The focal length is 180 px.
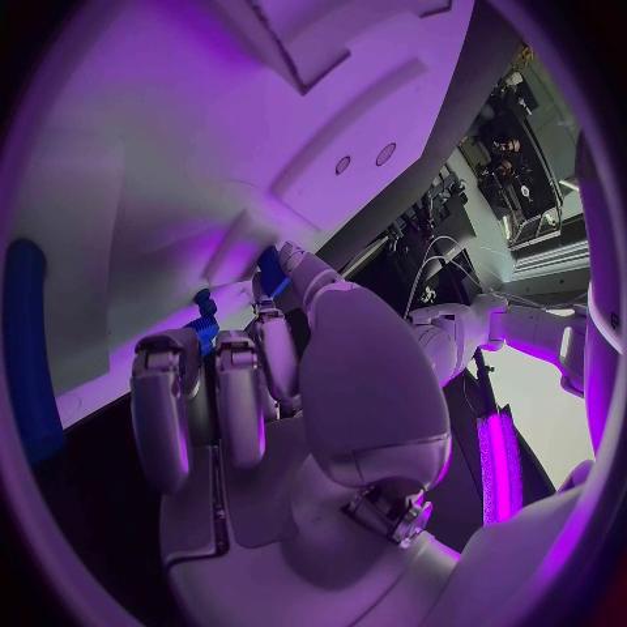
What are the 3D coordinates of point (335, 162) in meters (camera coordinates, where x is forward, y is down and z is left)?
(0.089, -0.071, -0.016)

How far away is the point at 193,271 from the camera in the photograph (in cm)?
9.5

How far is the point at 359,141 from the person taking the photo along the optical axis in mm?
83

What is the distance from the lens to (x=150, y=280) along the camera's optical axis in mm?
70

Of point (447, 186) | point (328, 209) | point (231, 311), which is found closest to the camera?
point (328, 209)

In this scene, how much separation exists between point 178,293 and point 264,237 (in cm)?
6.6

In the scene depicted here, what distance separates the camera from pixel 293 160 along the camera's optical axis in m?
0.080

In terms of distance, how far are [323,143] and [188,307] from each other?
13.1cm

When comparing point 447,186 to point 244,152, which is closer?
point 244,152

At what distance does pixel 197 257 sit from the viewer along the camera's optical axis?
8.9cm

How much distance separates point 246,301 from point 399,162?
0.692ft

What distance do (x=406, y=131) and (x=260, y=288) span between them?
0.504 ft

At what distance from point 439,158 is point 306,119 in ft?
1.151

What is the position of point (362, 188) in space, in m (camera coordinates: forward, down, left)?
(0.145, -0.093, -0.051)

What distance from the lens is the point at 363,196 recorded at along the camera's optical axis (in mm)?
168

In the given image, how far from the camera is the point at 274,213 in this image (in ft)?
0.342

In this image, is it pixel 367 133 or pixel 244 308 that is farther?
pixel 244 308

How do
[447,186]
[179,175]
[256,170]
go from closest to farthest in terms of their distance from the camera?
[179,175], [256,170], [447,186]

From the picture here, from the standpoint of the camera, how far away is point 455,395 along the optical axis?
149.0 cm

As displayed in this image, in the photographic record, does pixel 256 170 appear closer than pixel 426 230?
Yes

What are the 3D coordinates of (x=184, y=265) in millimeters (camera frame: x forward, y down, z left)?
(84, -22, 70)

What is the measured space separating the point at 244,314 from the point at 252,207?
176 millimetres

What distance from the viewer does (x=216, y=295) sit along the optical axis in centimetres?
14.2
